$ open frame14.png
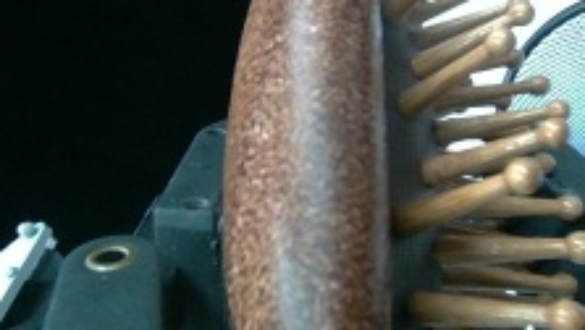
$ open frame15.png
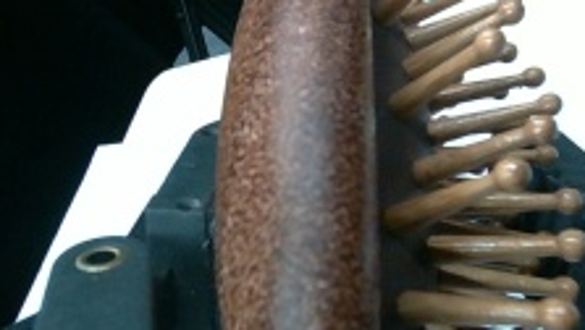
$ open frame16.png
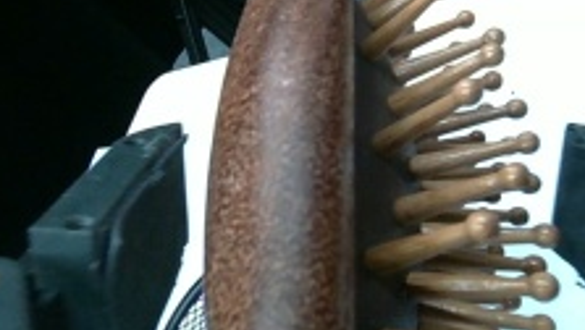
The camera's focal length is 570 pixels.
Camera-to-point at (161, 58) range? I'd say 5 feet.
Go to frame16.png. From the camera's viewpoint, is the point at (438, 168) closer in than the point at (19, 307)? No
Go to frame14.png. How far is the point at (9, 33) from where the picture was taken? Estimated at 4 feet.
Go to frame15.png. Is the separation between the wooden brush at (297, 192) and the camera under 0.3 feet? Yes
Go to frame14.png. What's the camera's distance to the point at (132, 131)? Estimated at 4 feet.
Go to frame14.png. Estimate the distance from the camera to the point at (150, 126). The point at (150, 126) sits about 4 feet away.
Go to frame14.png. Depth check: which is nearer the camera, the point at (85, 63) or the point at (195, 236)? The point at (195, 236) is nearer the lens.
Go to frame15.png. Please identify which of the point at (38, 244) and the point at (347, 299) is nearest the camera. The point at (347, 299).
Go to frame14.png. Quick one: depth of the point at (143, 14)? About 4 feet from the camera.
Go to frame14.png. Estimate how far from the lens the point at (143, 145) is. Somewhere near 4 feet.
